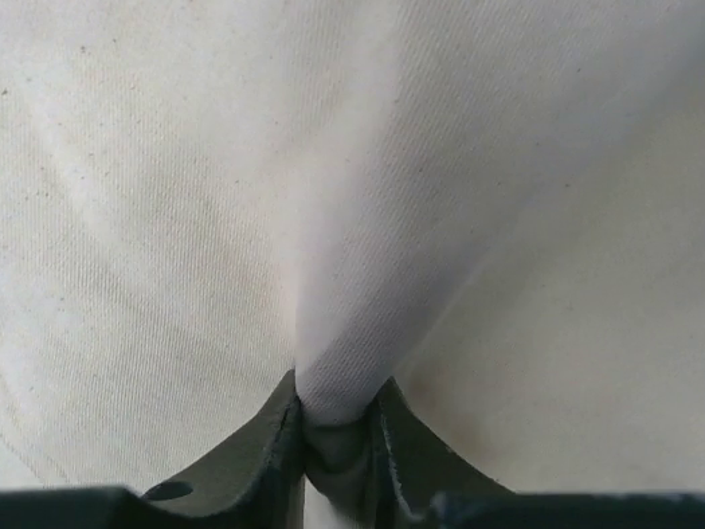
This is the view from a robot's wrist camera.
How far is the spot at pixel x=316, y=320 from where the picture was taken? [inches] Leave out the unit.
4.6
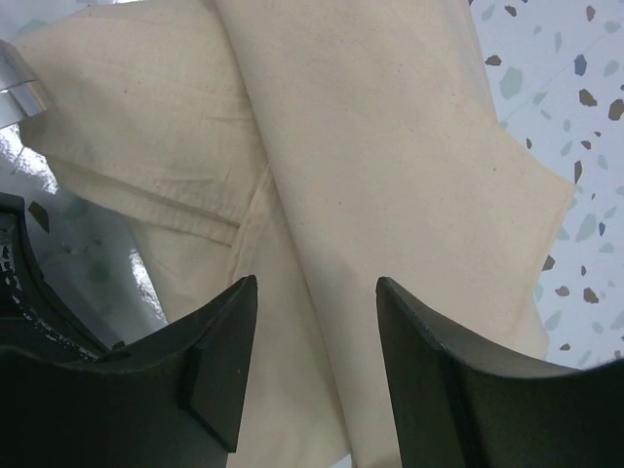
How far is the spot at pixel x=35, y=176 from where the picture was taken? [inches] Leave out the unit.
8.5
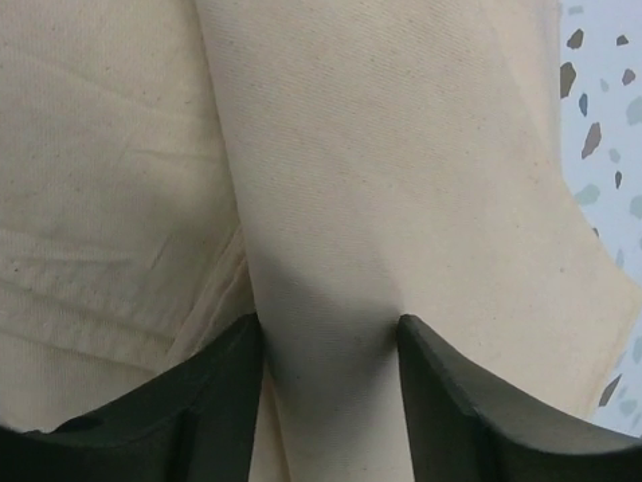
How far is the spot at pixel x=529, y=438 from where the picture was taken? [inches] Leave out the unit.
2.5
